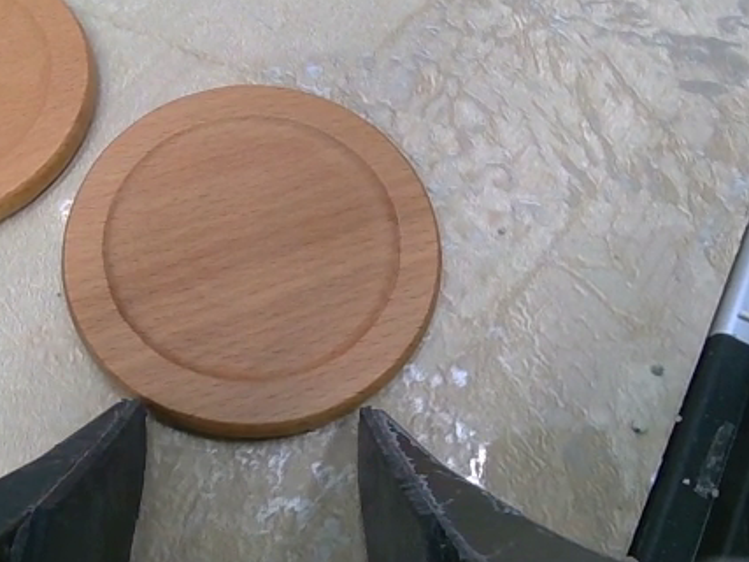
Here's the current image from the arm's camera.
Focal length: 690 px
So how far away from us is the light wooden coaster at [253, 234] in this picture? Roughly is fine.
6 inches.
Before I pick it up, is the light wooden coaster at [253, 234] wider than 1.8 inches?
Yes.
